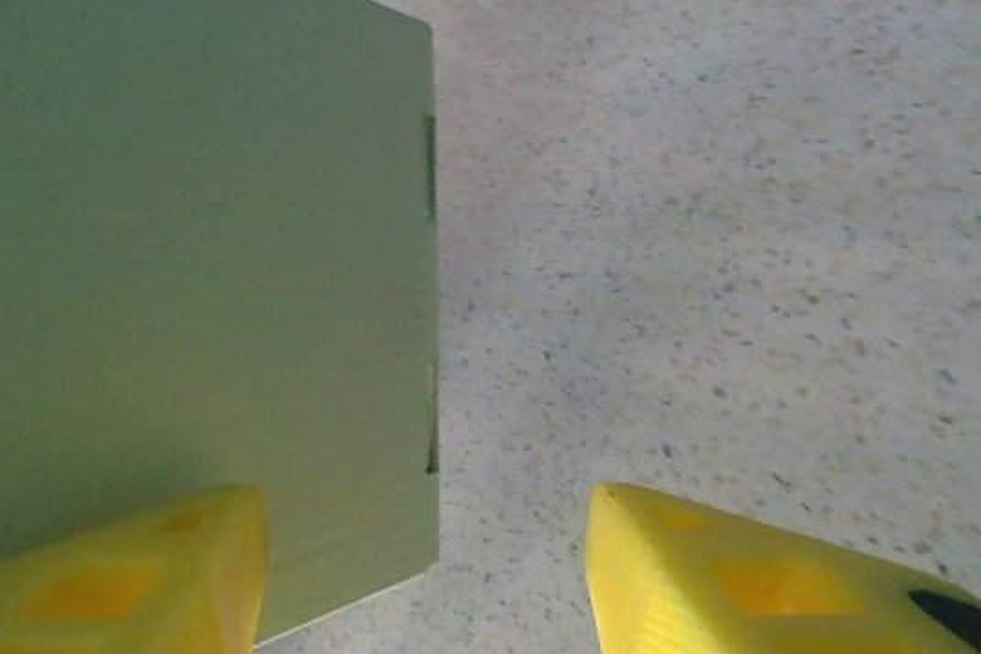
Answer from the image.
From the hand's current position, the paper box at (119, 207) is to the left.
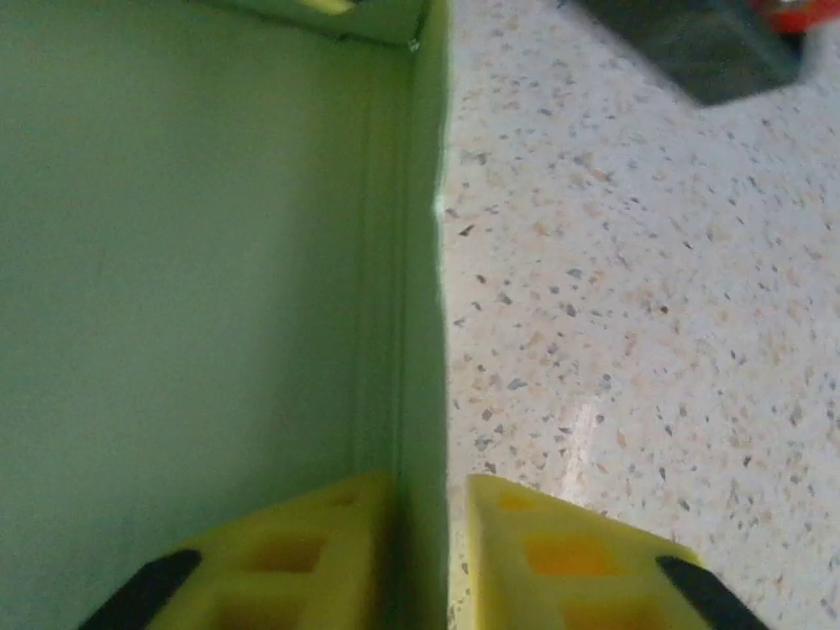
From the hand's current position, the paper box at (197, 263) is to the left.
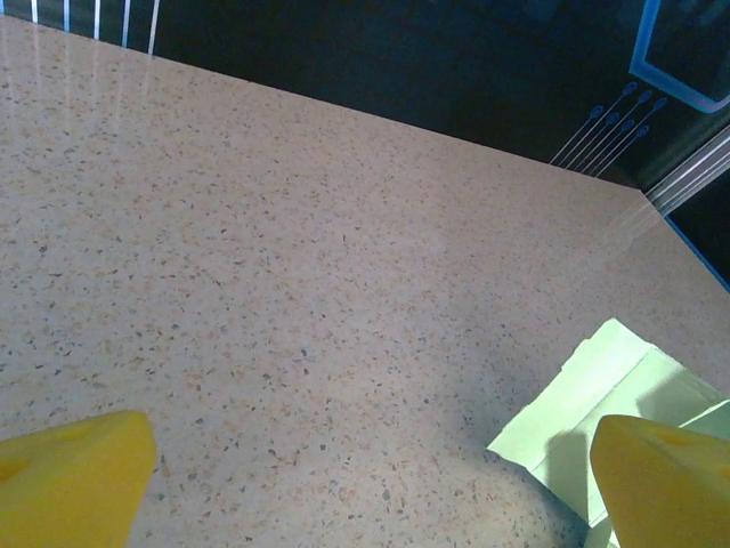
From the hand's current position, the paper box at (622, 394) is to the right.
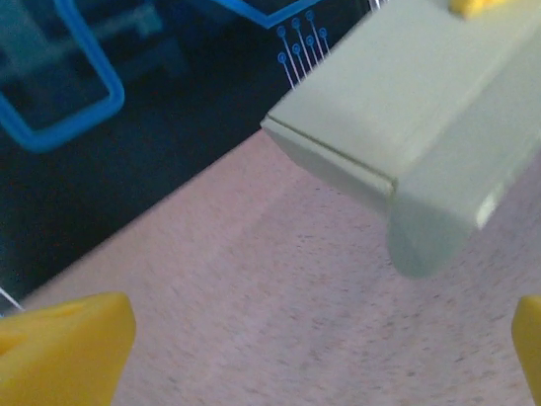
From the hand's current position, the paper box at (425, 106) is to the right.
